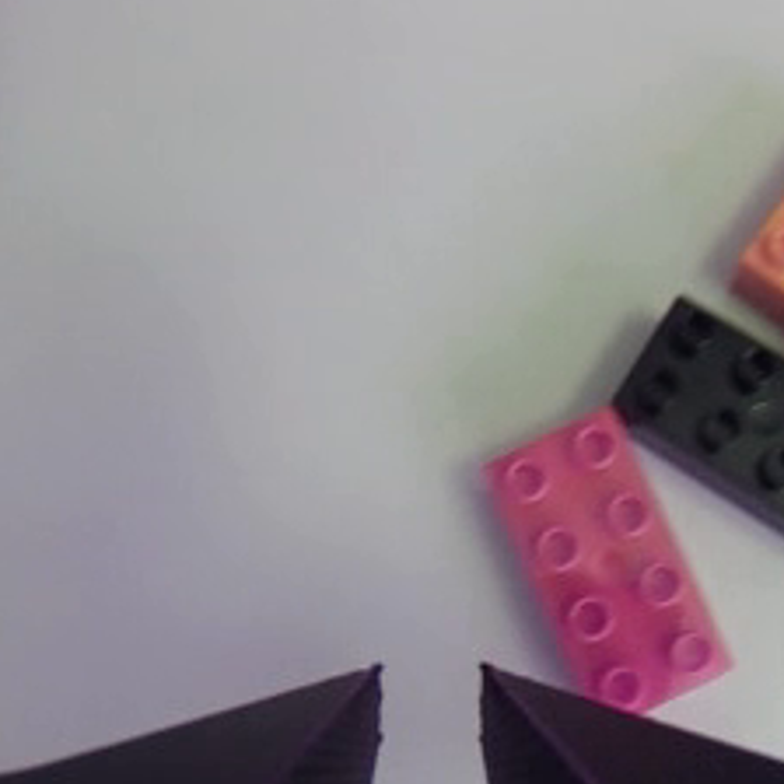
**Question:** Could you tell me how long the red-pink brick is in the real world? Answer in mm. Number only.
**Answer:** 62

**Question:** Is the red-pink brick's width bigger than 20 millimetres?
**Answer:** Yes

**Question:** Guess how far the red-pink brick is from the lens. Answer in mm. Number only.
**Answer:** 165

